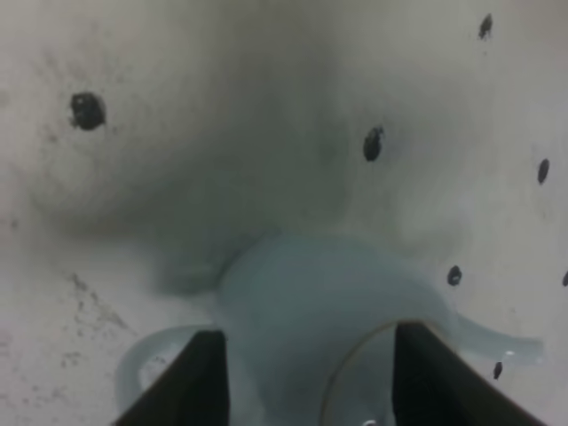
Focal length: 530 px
### How far apart are pixel x=124, y=123 and pixel x=21, y=345 in real space, point to point?
Pixel x=124, y=123 and pixel x=21, y=345 sit about 7.4 cm from each other.

### How far apart are pixel x=170, y=310 and pixel x=187, y=227 in real space, point to point?
Pixel x=170, y=310 and pixel x=187, y=227 sit about 3.0 cm from each other.

### How far apart are pixel x=287, y=198 and pixel x=192, y=239 in real space, point to point?
Pixel x=287, y=198 and pixel x=192, y=239 sit about 3.9 cm from each other.

### Say the depth of pixel x=124, y=123.
Measured from the camera, pixel x=124, y=123 is 16.1 cm away.

### how far away is pixel x=170, y=310 from the camera in this shot
Along the camera's viewing axis, pixel x=170, y=310 is 18.6 cm out.

